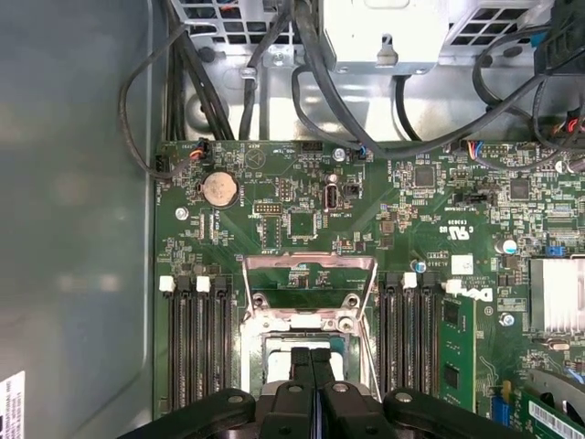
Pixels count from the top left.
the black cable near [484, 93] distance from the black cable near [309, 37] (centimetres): 11.9
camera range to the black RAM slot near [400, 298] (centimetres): 21.2
